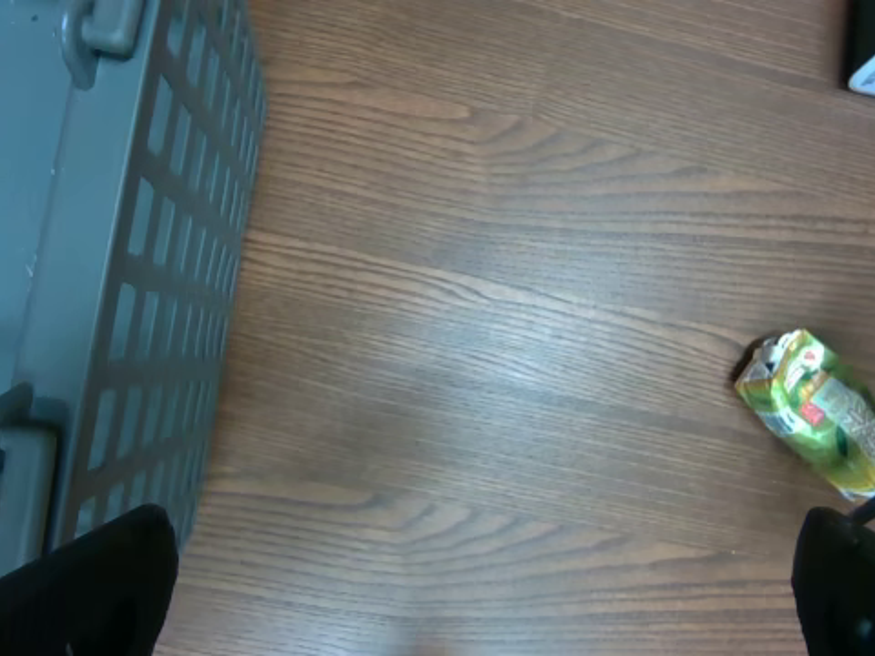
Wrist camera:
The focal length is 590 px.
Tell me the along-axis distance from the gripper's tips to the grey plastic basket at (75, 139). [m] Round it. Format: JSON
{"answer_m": 0.11}
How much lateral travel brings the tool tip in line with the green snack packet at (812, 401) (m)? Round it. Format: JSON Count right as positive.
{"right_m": 0.23}
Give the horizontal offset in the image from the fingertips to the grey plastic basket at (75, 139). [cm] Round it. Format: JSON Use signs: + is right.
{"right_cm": -12}
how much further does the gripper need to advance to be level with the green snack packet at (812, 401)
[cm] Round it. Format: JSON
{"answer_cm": 27}
